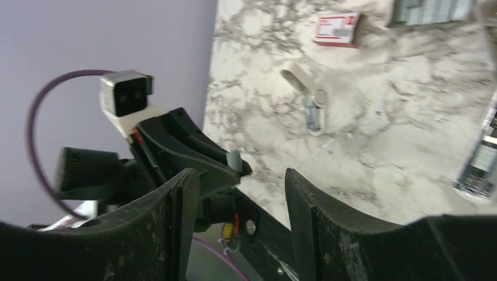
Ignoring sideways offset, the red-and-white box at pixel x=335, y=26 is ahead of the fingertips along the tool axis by 24.5 cm.
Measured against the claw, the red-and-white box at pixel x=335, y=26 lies right.
